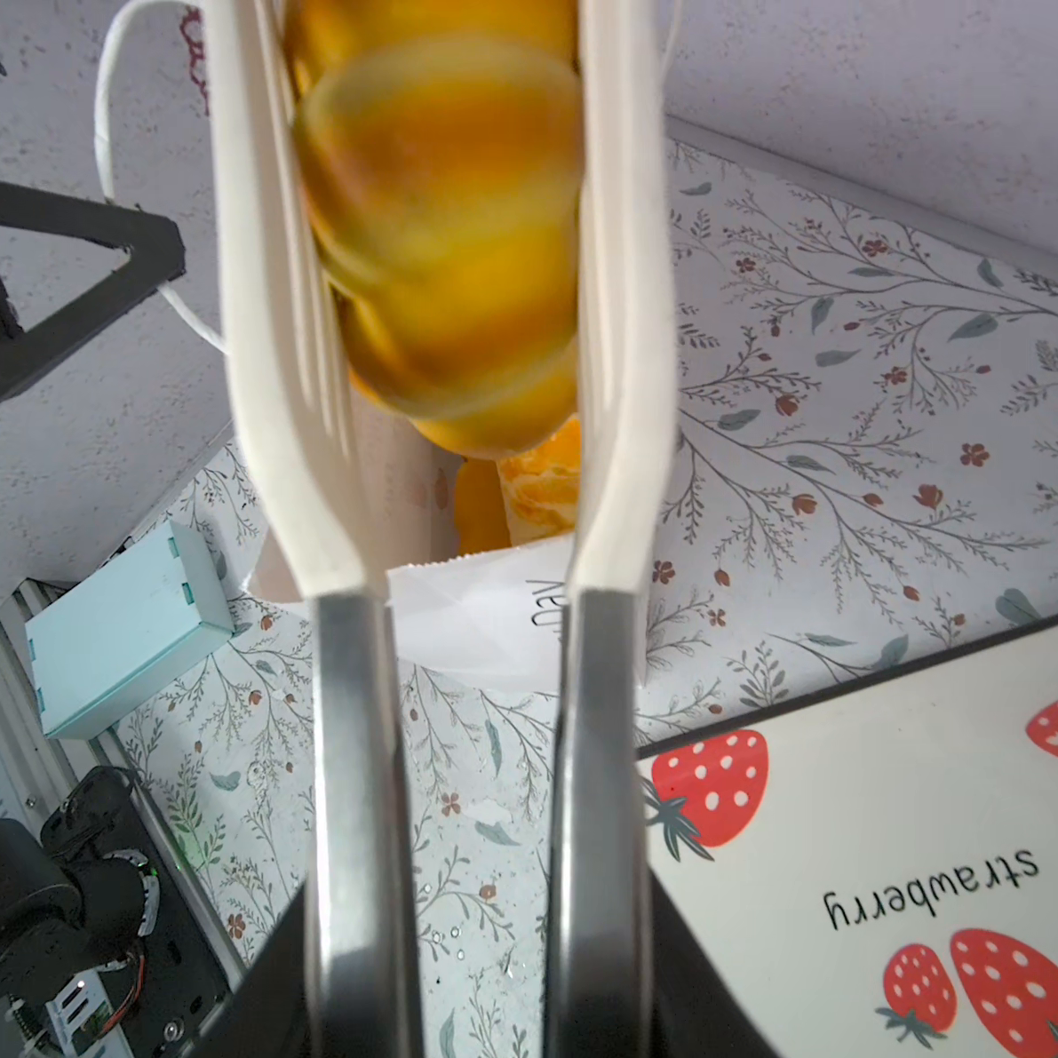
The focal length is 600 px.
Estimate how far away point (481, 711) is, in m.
0.423
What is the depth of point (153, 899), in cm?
42.7
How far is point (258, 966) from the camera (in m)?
0.065
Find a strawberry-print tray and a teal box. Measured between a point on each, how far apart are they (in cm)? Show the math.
Strawberry-print tray: at (1007, 856), depth ≈ 31.5 cm
Teal box: at (137, 624), depth ≈ 48.0 cm
Gap across the image ≈ 56.5 cm
Depth gap = 48.0 - 31.5 = 16.5 cm
Distance = √(gap across the image² + depth gap²) = √(56.5² + 16.5²) = 58.9 cm
